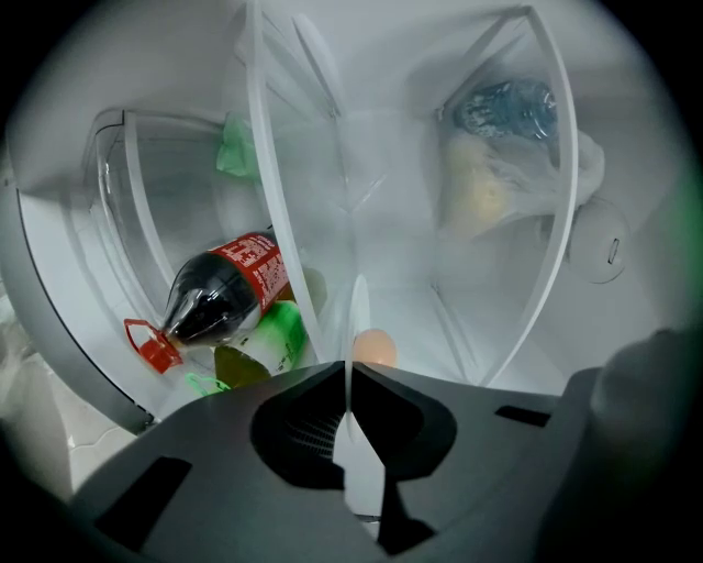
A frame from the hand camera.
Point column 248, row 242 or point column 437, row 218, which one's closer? point column 248, row 242
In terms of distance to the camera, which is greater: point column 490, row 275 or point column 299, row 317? point column 490, row 275
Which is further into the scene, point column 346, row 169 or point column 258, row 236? point column 346, row 169
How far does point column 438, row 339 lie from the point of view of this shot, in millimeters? approx. 259 mm
